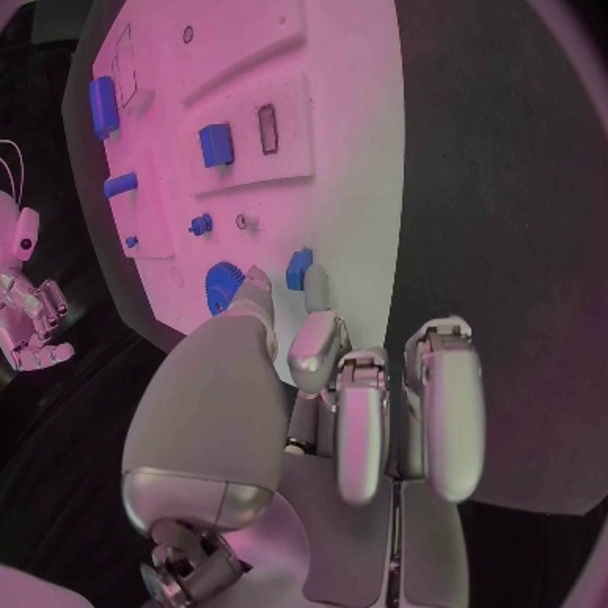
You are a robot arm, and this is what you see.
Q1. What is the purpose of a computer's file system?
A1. A file system organises how data is stored and retrieved on a storage device.

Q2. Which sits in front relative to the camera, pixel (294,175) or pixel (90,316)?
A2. pixel (294,175)

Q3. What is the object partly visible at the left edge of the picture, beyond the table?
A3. It is another robotic hand.

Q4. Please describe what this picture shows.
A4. A robotic hand reaches over a pale table bearing blue parts and light-coloured boards, while a second robotic hand is visible to the left against a dark background.

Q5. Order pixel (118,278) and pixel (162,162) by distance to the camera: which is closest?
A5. pixel (162,162)

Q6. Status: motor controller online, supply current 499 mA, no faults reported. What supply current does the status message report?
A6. 499 mA

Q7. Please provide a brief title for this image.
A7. Robotic Hand Above an Assembly Board

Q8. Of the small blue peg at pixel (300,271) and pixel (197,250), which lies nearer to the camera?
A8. the small blue peg at pixel (300,271)

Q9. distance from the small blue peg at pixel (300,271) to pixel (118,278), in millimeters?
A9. 502 mm

